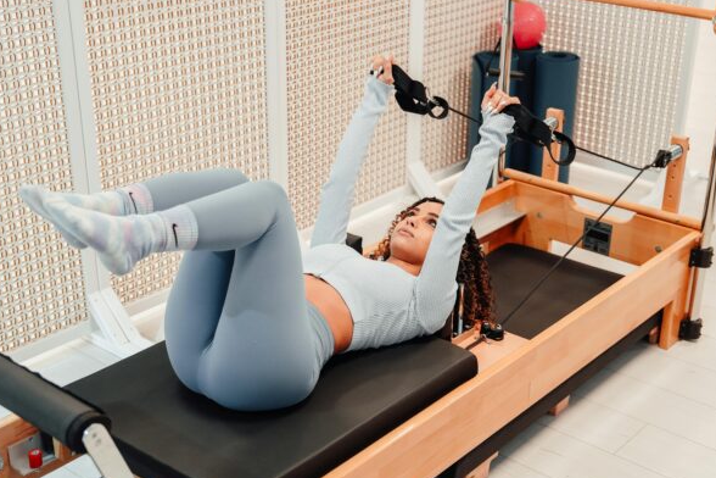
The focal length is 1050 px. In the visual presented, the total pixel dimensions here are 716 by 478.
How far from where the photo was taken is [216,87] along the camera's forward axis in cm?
351

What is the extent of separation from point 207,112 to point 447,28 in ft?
4.73

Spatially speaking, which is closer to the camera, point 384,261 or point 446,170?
point 384,261

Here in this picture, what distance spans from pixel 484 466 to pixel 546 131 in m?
0.88

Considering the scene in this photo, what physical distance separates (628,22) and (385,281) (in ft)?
8.62

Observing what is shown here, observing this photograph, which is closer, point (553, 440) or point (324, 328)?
point (324, 328)

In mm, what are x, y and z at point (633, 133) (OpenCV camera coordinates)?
(1256, -479, 4778)

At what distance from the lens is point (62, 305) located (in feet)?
10.9

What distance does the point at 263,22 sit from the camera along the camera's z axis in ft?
11.7

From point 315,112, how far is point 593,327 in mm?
1496

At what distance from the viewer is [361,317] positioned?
2.49 metres

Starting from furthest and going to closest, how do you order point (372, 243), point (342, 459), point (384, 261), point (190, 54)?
point (372, 243)
point (190, 54)
point (384, 261)
point (342, 459)

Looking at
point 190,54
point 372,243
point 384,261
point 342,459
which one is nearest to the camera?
point 342,459

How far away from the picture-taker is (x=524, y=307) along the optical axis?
3.24m

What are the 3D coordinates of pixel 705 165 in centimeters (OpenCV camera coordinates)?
(169, -36, 510)

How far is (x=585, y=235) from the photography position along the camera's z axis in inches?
139

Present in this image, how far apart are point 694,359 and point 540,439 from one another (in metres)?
0.76

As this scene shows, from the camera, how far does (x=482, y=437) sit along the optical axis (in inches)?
102

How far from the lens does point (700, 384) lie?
10.6 feet

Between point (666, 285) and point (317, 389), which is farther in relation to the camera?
point (666, 285)

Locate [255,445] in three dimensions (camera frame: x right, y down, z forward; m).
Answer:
(-0.21, 0.43, 2.17)

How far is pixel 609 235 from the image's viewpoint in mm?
3633

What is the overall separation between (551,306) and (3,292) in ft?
5.44
